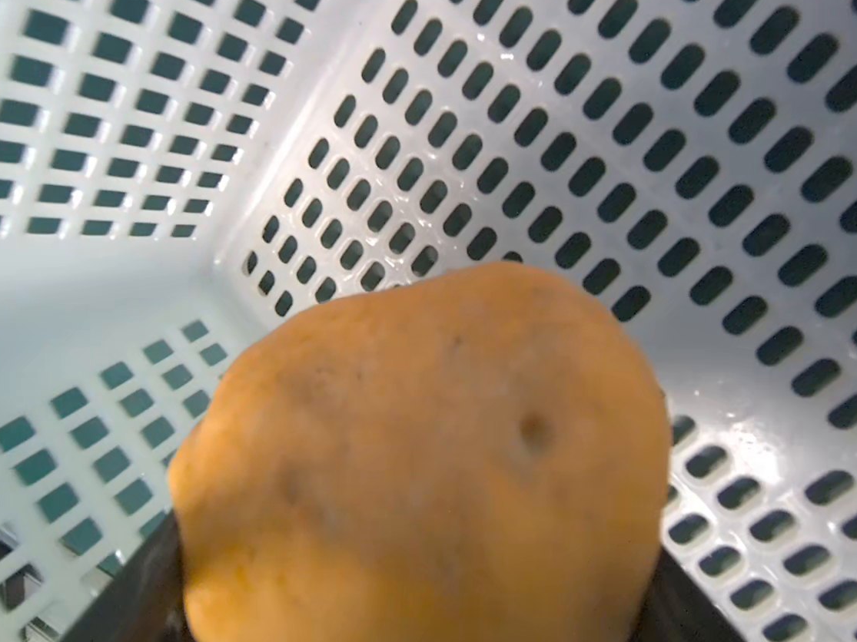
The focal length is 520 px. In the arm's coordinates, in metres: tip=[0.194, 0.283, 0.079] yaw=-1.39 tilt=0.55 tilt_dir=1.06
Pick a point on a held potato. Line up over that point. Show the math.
Held potato: at (422, 485)
Going straight down, the gripper lands at: (386, 539)
Error right in the image ≈ 0.013 m
Error up in the image ≈ 0.023 m
Image right, in the arm's axes = (cos(yaw), sin(yaw)) = (cos(-1.39), sin(-1.39)) = (0.180, -0.984)
Image up, in the arm's axes = (-sin(yaw), cos(yaw)) = (0.984, 0.180)
Move = error right * image right + error up * image up = 0.013 * (0.180, -0.984) + 0.023 * (0.984, 0.180) = (0.025, -0.009) m
New position = tip + move = (0.194, 0.283) + (0.025, -0.009) = (0.219, 0.274) m
Distance to move = sqrt(0.025^2 + (-0.009)^2) = 0.027 m
Lined up already (within 0.02 m)? 0.027 >= 0.02, so no
